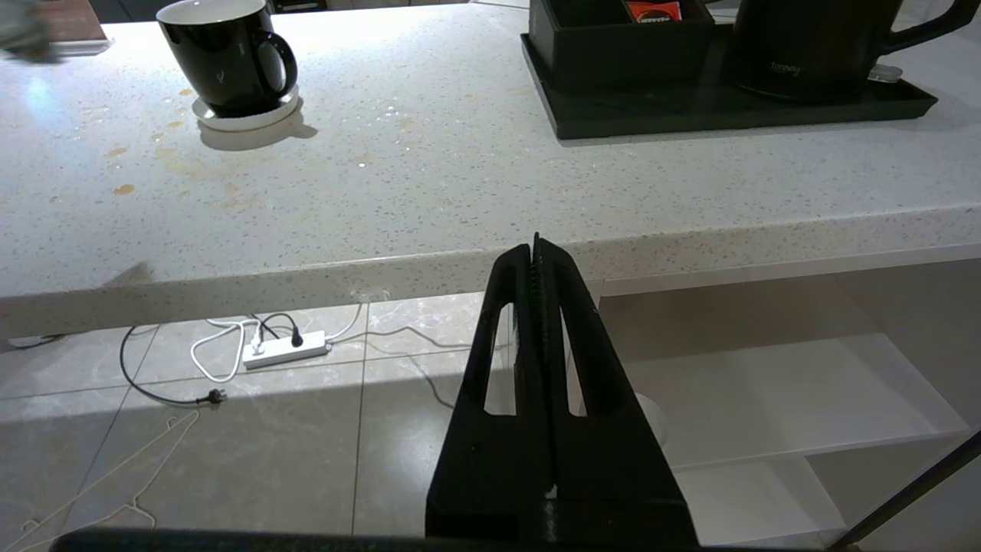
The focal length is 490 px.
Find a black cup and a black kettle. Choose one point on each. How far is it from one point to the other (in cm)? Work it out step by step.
Black cup: pixel (236, 60), depth ≈ 42.7 cm
Black kettle: pixel (808, 44), depth ≈ 43.9 cm
Difference across the image ≈ 51.0 cm
Depth difference = 43.9 - 42.7 = 1.2 cm
Total distance = √(difference across the image² + depth difference²) = √(51.0² + 1.2²) = 51.0 cm
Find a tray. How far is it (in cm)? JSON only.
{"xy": [703, 106], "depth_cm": 46.5}
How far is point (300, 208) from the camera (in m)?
0.373
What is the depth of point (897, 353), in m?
0.709
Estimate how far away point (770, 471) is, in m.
0.971
